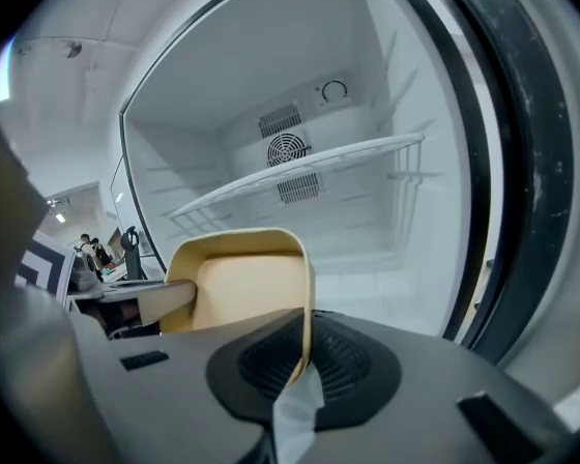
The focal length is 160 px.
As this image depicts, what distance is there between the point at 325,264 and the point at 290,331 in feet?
0.888

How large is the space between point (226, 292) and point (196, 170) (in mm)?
266

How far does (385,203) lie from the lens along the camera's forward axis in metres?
0.257

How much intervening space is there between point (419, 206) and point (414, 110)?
9.3cm

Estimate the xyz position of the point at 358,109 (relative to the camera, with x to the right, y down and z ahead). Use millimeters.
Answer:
(117, -218, 217)

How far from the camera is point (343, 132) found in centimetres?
24.4

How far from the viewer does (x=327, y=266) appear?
13.34 inches

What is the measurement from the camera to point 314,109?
0.806ft

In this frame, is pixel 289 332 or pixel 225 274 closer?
pixel 289 332

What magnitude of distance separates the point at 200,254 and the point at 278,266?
9.9 cm

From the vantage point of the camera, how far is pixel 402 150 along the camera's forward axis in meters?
0.137

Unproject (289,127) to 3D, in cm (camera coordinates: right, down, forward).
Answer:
(-0.4, -20.5, 27.5)

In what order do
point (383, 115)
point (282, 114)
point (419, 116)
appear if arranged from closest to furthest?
point (419, 116)
point (383, 115)
point (282, 114)

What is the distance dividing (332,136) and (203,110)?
0.832 ft

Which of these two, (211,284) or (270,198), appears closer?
(211,284)

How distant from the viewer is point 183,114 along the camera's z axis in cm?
22.5

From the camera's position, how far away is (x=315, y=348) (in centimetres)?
9.6

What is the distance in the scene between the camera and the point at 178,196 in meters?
0.257

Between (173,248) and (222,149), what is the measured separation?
25.0 centimetres

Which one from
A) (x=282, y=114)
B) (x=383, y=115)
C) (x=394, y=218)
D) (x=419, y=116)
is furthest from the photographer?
(x=282, y=114)

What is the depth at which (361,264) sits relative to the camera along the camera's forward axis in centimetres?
30.0

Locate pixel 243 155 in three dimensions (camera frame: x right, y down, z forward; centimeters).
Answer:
(-10.6, -17.1, 33.0)

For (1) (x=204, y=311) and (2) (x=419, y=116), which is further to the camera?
(1) (x=204, y=311)
